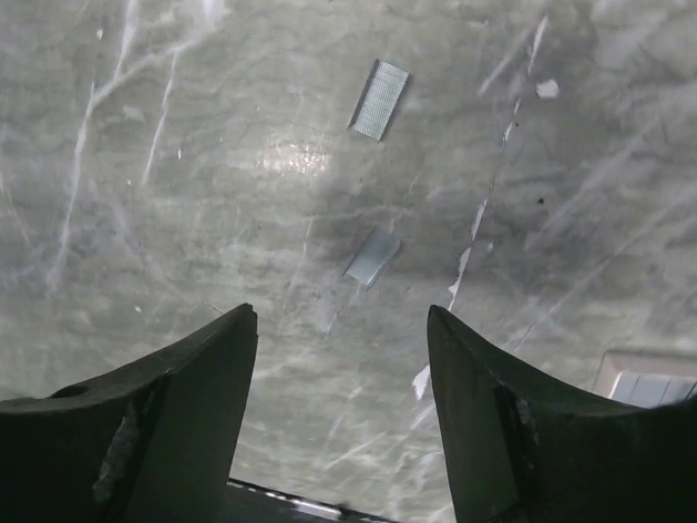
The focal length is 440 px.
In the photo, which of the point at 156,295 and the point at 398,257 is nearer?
the point at 398,257

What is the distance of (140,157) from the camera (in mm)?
184

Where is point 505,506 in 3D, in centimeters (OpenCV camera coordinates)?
(2.6, 4.0, 7.1)

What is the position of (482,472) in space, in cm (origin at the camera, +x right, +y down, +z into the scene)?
(2.5, 3.9, 8.0)

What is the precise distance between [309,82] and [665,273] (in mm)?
157

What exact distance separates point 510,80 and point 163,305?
0.185m

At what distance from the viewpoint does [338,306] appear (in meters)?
0.202

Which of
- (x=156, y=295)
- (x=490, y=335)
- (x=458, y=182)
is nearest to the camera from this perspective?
(x=458, y=182)

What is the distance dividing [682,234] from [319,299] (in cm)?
14.8

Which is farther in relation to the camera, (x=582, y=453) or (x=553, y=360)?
(x=553, y=360)

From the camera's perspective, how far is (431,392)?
21.7 centimetres

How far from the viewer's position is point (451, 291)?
18.9cm

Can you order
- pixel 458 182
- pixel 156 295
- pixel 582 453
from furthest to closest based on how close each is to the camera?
pixel 156 295 > pixel 458 182 > pixel 582 453

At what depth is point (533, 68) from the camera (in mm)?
145

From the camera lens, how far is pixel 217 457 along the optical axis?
107 mm

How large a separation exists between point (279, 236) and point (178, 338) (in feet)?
0.283

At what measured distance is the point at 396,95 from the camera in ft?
0.511

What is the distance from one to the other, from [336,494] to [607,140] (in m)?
0.241

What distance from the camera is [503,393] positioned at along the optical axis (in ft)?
0.241

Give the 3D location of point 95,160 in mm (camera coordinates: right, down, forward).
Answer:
(-109, -44, 188)

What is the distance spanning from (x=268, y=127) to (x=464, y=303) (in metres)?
0.110

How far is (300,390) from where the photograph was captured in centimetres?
23.1
